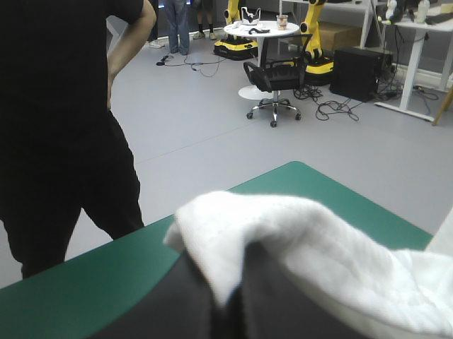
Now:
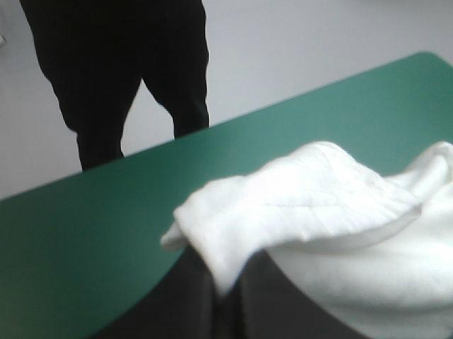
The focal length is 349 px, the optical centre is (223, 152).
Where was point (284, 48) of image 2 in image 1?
[220, 166]
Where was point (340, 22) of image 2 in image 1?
[263, 140]
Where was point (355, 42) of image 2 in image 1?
[277, 154]
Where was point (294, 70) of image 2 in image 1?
[229, 183]
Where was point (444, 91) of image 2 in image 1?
[310, 181]
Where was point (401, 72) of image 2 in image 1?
[280, 172]
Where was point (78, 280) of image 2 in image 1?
out of view
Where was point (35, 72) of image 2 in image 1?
out of view
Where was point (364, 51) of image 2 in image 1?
[285, 161]
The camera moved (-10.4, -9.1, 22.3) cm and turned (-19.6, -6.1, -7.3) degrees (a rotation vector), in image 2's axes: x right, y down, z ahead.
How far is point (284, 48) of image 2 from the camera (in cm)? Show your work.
Match in image 1: (220, 166)
Lens distortion: small
With the camera's turn undone = (220, 166) rotated by (19.6, 6.1, 7.3) degrees = (264, 45)
Shift in x = 264 - 284 = -20 px
Pixels from centre = 264 - 223 = 41 px
Depth = (focal length · move right - pixels from centre · move ahead) / shift = (349 · (-10.4) - 41 · 22.3) / (-20) = (-3629.6 - 914.3) / (-20) = -4543.9 / (-20) = 227.2 cm
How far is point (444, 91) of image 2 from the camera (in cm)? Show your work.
Match in image 1: (310, 181)
Lens distortion: small
With the camera's turn undone = (310, 181) rotated by (19.6, 6.1, 7.3) degrees = (357, 73)
Shift in x = 357 - 444 = -87 px
Pixels from centre = 357 - 223 = 134 px
Depth = (focal length · move right - pixels from centre · move ahead) / shift = (349 · (-10.4) - 134 · 22.3) / (-87) = (-3629.6 - 2988.2) / (-87) = -6617.8 / (-87) = 76.1 cm
